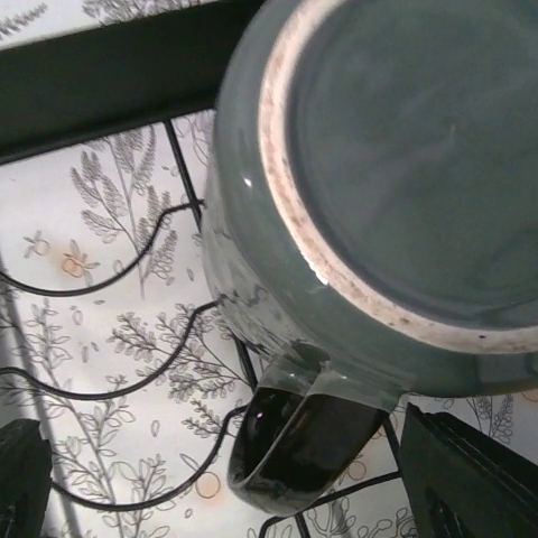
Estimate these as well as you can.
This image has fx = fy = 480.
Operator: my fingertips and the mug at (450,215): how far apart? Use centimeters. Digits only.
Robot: 6
